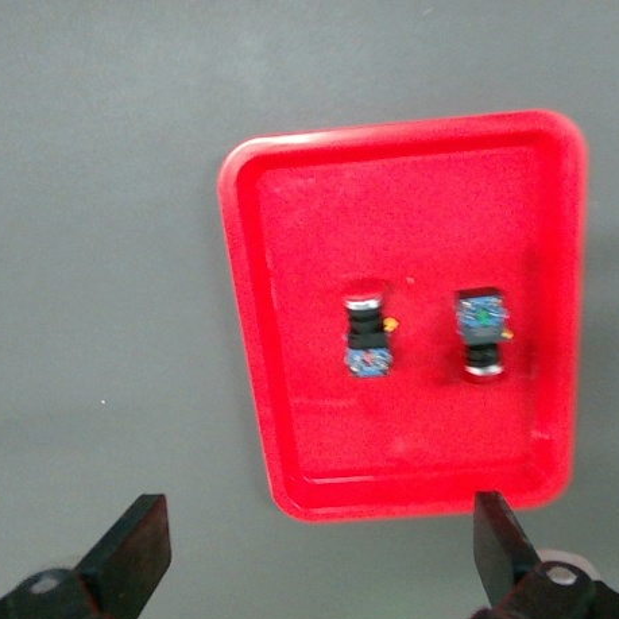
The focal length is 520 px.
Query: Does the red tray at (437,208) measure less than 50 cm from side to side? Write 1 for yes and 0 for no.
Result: 1
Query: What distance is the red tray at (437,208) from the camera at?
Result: approx. 40.9 cm
